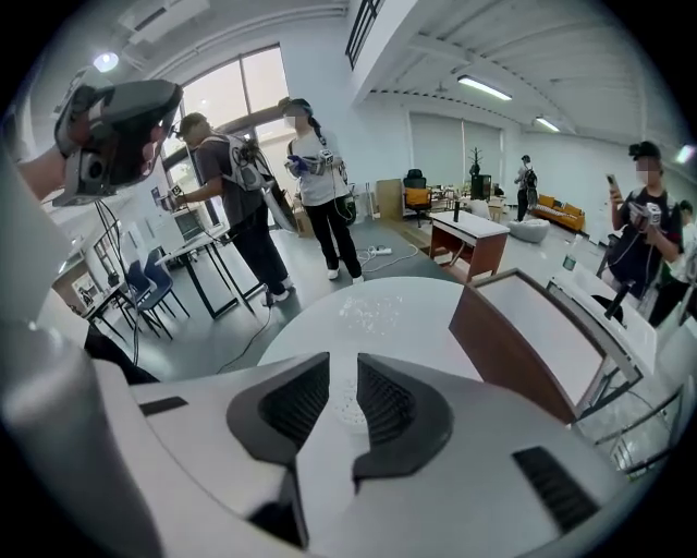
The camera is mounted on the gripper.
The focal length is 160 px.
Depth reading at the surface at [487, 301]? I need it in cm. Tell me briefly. The surface at [487, 301] sits about 17.0 centimetres away.
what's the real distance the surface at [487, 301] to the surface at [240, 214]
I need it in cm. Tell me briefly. Around 132.0 centimetres, point to point.
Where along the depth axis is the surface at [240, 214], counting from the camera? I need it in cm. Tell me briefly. Its depth is about 99.7 centimetres.
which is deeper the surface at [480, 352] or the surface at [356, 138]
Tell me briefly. The farther one is the surface at [356, 138].
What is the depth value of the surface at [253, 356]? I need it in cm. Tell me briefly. 104.2 centimetres or so.
